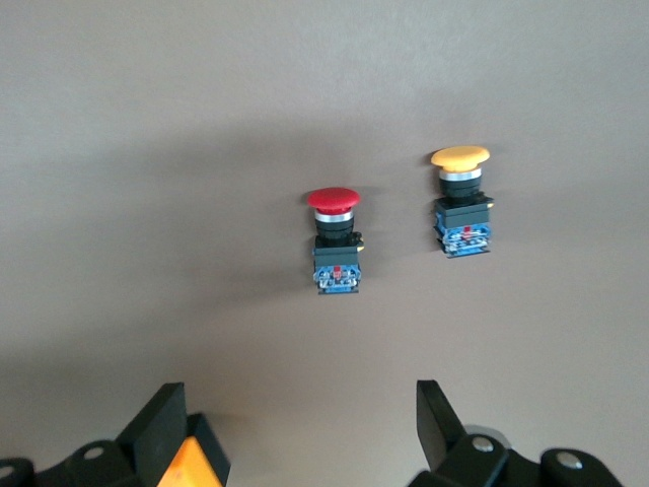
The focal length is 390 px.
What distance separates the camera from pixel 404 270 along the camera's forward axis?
32.7 centimetres

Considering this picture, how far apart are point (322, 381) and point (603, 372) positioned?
0.264 metres

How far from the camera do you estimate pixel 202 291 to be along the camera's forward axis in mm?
333

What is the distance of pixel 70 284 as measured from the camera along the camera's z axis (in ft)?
1.083

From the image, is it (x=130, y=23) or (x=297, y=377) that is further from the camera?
(x=297, y=377)

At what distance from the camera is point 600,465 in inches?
3.77

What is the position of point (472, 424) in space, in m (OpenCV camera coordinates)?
(0.144, 0.178, 0.387)

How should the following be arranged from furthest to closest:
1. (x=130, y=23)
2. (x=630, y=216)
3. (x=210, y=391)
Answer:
(x=210, y=391)
(x=630, y=216)
(x=130, y=23)

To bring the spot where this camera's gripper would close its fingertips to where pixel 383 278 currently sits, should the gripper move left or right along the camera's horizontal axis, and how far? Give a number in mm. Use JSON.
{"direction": "right", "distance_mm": 59}

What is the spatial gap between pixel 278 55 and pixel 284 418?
0.321 m

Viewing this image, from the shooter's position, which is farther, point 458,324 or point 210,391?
point 210,391

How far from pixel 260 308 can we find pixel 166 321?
84mm

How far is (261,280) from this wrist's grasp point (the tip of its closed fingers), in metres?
0.175

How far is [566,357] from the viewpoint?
1.179ft

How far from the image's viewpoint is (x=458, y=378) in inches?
14.45

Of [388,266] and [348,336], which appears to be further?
[348,336]

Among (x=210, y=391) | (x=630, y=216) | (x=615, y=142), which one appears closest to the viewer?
(x=615, y=142)

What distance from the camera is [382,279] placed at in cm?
33.0

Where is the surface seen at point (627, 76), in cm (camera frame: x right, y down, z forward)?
(21.2, -11.9, 27.5)

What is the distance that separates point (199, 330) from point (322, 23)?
10.38 inches

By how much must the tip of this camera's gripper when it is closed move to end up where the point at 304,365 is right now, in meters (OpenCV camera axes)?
(-0.009, 0.051, 0.197)

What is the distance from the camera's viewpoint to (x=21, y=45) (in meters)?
0.266

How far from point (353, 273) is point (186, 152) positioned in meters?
0.155

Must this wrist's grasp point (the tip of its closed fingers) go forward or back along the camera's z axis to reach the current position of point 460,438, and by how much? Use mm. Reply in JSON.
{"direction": "back", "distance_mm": 51}

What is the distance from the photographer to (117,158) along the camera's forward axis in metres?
0.294

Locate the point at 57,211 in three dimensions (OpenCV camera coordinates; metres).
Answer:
(-0.213, -0.027, 0.308)

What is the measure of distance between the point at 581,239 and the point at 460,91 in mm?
159
